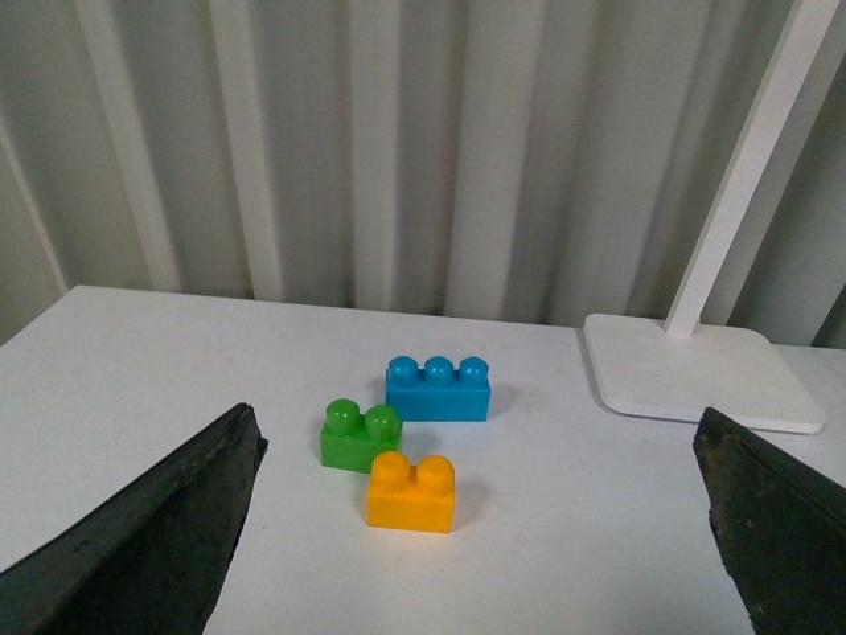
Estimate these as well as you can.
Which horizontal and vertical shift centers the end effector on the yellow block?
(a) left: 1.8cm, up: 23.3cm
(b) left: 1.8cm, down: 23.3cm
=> (b) left: 1.8cm, down: 23.3cm
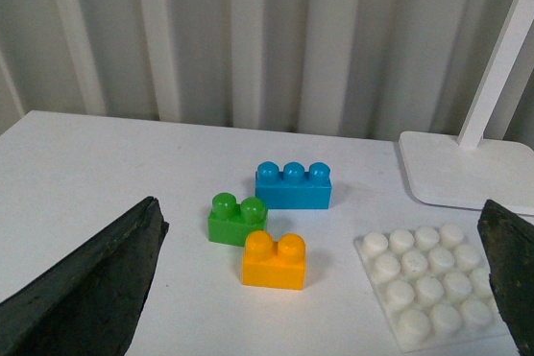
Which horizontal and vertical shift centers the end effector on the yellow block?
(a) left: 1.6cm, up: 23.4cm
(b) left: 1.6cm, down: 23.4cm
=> (b) left: 1.6cm, down: 23.4cm
